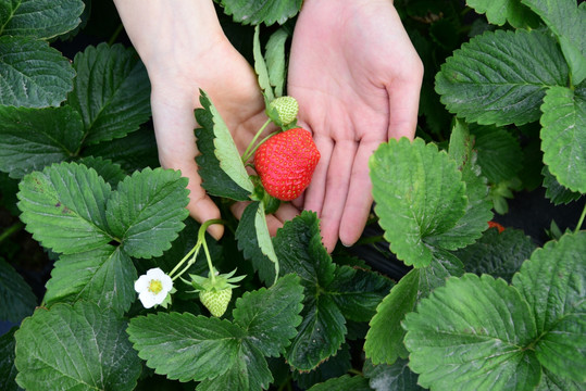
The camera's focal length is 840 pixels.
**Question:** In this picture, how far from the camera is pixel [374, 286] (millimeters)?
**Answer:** around 532 mm

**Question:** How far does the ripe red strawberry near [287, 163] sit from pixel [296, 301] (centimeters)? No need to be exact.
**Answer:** around 9 cm

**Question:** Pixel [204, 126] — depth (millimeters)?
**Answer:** around 551 mm

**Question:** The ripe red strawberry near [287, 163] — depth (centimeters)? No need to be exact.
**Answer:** around 54 cm

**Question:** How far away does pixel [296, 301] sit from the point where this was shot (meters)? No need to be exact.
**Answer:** around 0.51 m

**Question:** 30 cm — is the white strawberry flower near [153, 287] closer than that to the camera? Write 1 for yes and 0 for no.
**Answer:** 0

